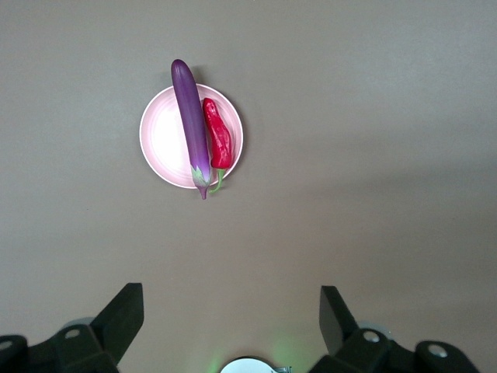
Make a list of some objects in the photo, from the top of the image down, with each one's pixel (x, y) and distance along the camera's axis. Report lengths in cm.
- purple eggplant: [185, 90]; 51.8 cm
- pink plate: [162, 141]; 59.3 cm
- red chili pepper: [221, 158]; 56.2 cm

